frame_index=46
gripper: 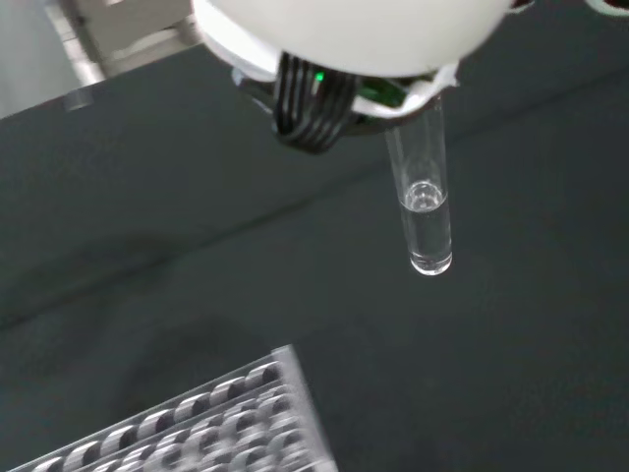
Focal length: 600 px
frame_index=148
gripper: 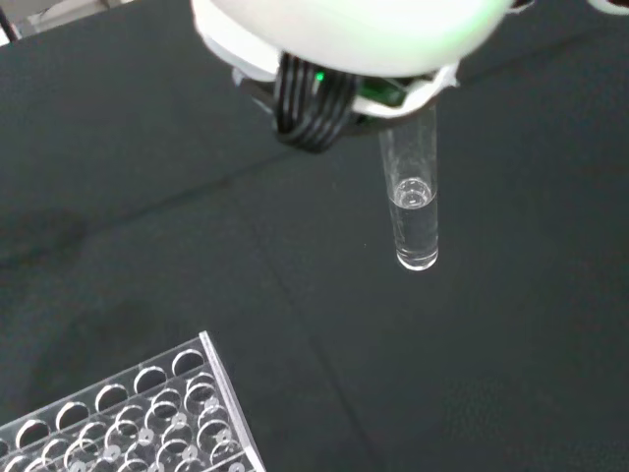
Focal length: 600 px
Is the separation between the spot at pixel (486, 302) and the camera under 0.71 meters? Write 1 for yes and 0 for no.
1
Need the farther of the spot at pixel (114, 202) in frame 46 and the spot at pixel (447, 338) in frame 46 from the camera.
The spot at pixel (114, 202) in frame 46
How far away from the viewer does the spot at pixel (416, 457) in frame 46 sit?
Around 0.419 meters
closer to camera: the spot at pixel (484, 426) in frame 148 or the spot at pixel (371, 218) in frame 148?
The spot at pixel (484, 426) in frame 148
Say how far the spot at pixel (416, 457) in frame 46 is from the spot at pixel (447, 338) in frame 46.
Around 0.097 meters
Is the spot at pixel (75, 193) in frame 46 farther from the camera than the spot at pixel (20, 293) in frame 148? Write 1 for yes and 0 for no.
1
